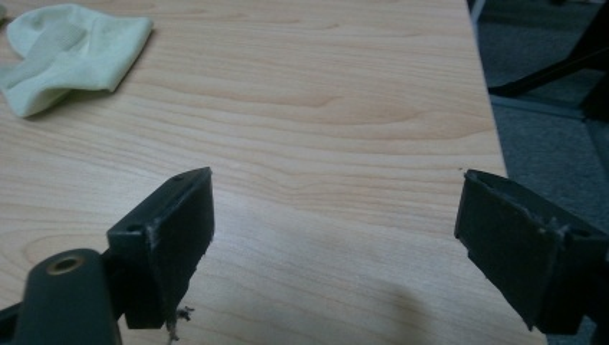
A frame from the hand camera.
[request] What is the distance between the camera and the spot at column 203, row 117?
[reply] 7.2 in
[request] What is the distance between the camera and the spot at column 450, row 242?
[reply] 5.2 in
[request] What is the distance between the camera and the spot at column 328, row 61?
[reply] 8.8 in
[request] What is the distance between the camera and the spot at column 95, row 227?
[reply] 5.3 in
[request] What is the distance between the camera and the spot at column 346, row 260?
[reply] 4.9 in
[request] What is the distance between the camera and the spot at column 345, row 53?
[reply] 9.1 in
